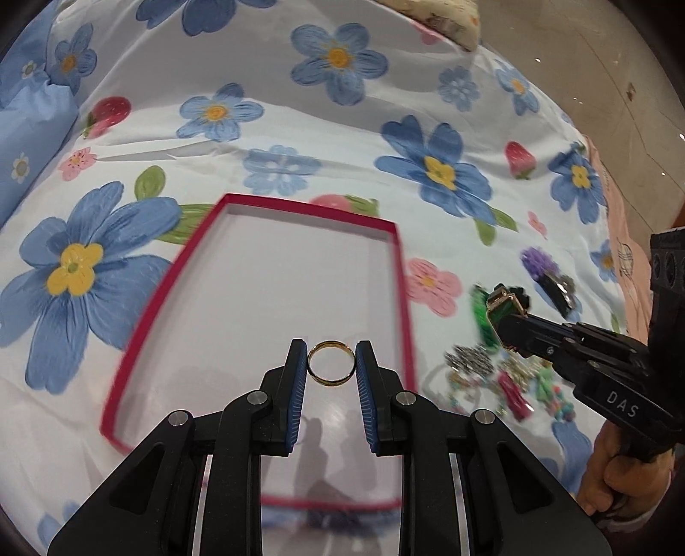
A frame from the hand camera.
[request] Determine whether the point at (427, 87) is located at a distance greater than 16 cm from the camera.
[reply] yes
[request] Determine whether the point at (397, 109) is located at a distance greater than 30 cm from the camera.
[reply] yes
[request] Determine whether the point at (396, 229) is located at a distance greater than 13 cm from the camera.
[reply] yes
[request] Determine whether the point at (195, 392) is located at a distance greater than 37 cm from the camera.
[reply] no
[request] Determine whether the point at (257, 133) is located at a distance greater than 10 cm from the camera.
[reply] yes
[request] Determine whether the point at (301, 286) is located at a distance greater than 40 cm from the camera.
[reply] no
